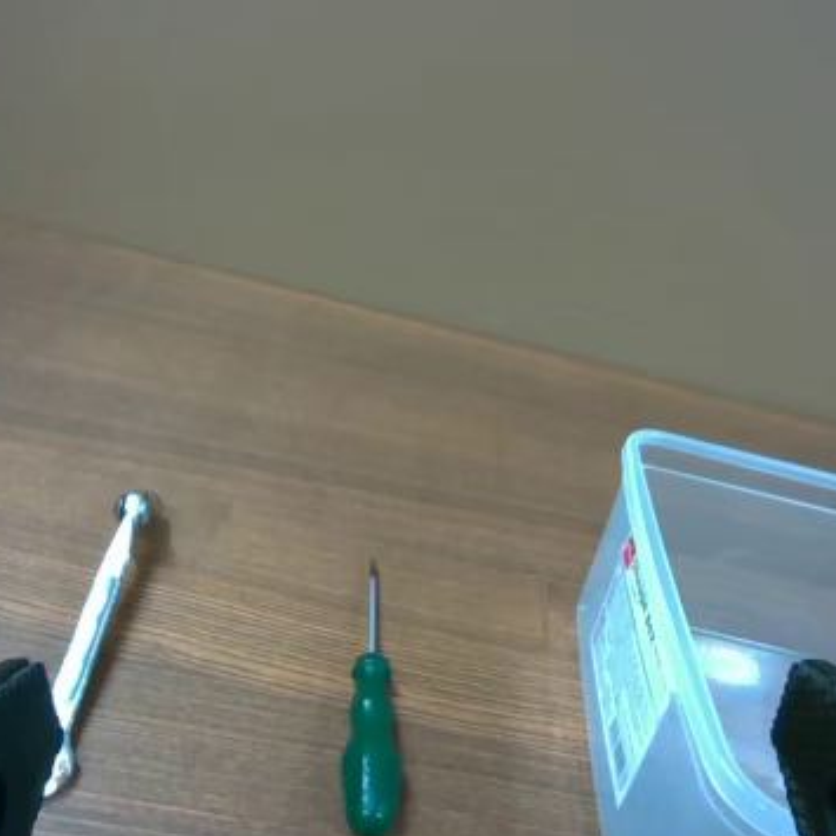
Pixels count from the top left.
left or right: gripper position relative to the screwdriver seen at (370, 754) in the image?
right
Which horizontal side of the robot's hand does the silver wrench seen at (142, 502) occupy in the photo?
left
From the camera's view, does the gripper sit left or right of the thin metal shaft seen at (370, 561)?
right
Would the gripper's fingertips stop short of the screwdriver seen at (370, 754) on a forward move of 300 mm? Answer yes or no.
no
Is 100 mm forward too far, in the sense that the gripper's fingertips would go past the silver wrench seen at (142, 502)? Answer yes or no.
no
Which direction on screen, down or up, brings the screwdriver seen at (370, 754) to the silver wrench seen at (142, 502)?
up
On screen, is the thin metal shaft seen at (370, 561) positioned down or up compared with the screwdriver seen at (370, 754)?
up
